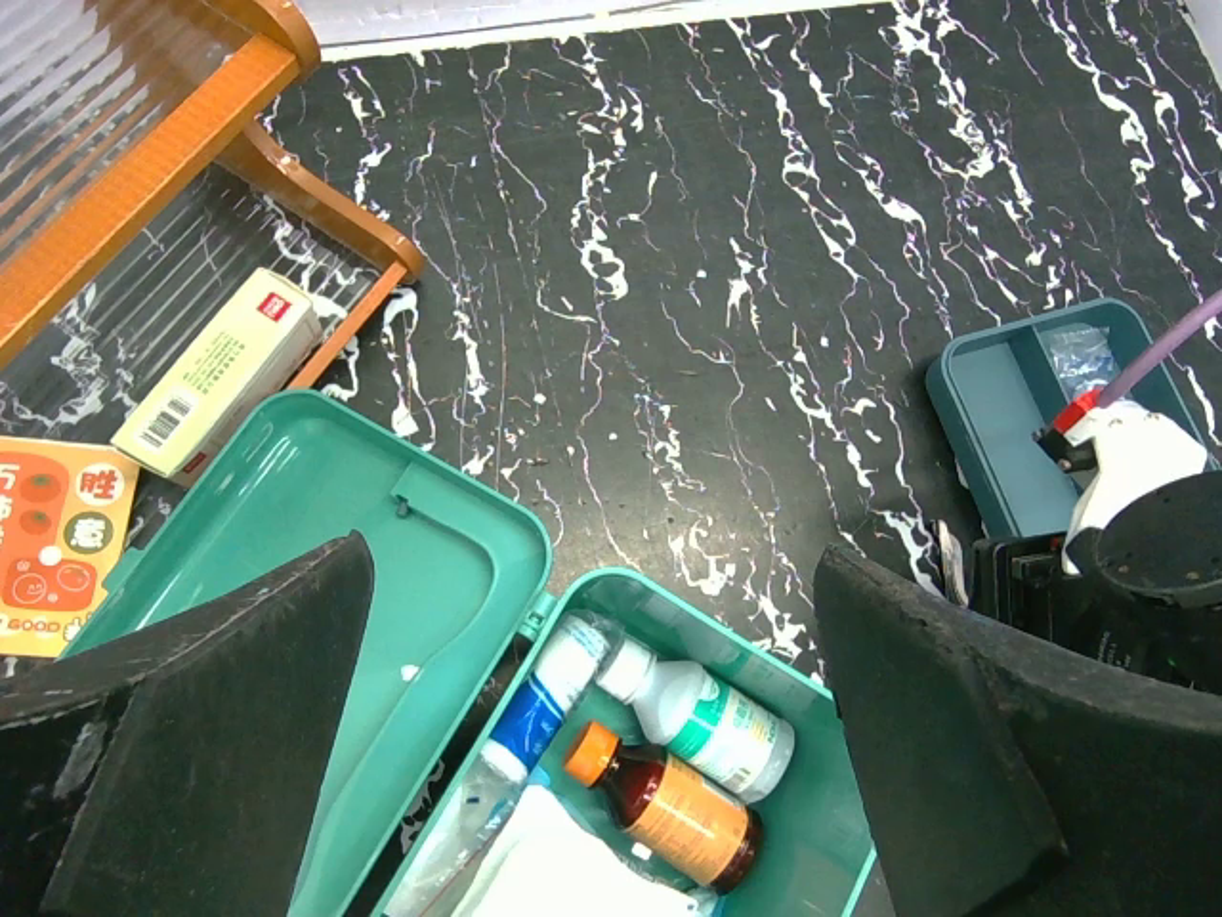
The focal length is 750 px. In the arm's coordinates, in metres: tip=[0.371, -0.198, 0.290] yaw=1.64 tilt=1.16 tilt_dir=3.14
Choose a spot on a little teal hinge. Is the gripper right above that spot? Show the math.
Little teal hinge: at (541, 612)
Spot straight below the gripper: (528, 619)
Error right in the image ≈ 0.005 m
Error up in the image ≈ 0.004 m
Image right, in the arm's axes = (cos(yaw), sin(yaw)) = (cos(1.64), sin(1.64)) = (-0.069, 0.998)
Image up, in the arm's axes = (-sin(yaw), cos(yaw)) = (-0.998, -0.069)
Move = error right × image right + error up × image up = 0.005 × (-0.069, 0.998) + 0.004 × (-0.998, -0.069) = (-0.004, 0.005) m
Target = tip + move = (0.371, -0.198) + (-0.004, 0.005) = (0.367, -0.193) m
Length of the move = √((-0.004)² + 0.005²) = 0.006 m
Lined up (within 0.02 m)? 0.006 < 0.02, so yes
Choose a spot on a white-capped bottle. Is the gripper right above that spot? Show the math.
White-capped bottle: at (690, 711)
Spot straight below the gripper: (528, 619)
Error right in the image ≈ 0.086 m
Error up in the image ≈ -0.037 m
Image right, in the arm's axes = (cos(yaw), sin(yaw)) = (cos(1.64), sin(1.64)) = (-0.069, 0.998)
Image up, in the arm's axes = (-sin(yaw), cos(yaw)) = (-0.998, -0.069)
Move = error right × image right + error up × image up = 0.086 × (-0.069, 0.998) + (-0.037) × (-0.998, -0.069) = (0.031, 0.088) m
Target = tip + move = (0.371, -0.198) + (0.031, 0.088) = (0.402, -0.110) m
Length of the move = √(0.031² + 0.088²) = 0.093 m
Lined up (within 0.02 m)? 0.093 ≥ 0.02, so no
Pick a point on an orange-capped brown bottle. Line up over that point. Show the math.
Orange-capped brown bottle: at (663, 803)
Spot straight below the gripper: (528, 619)
Error right in the image ≈ 0.072 m
Error up in the image ≈ -0.079 m
Image right, in the arm's axes = (cos(yaw), sin(yaw)) = (cos(1.64), sin(1.64)) = (-0.069, 0.998)
Image up, in the arm's axes = (-sin(yaw), cos(yaw)) = (-0.998, -0.069)
Move = error right × image right + error up × image up = 0.072 × (-0.069, 0.998) + (-0.079) × (-0.998, -0.069) = (0.074, 0.077) m
Target = tip + move = (0.371, -0.198) + (0.074, 0.077) = (0.445, -0.121) m
Length of the move = √(0.074² + 0.077²) = 0.107 m
Lined up before moving (within 0.02 m)? 0.107 ≥ 0.02, so no
